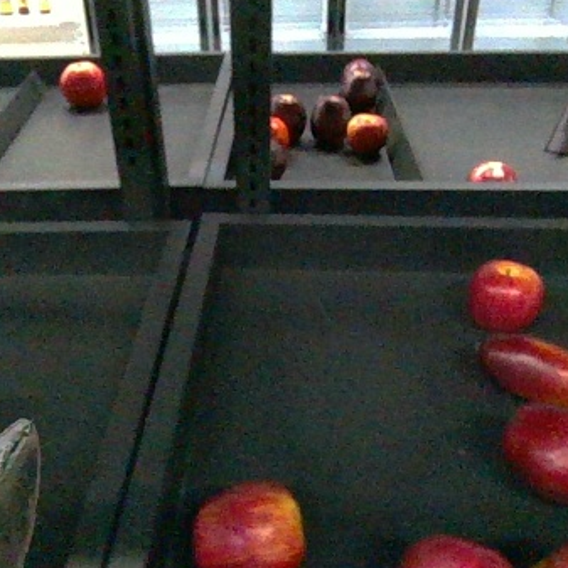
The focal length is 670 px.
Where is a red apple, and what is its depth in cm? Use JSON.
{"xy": [250, 531], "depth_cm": 48.9}
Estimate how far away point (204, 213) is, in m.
0.926
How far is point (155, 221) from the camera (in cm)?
87.3
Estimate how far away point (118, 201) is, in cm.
89.7
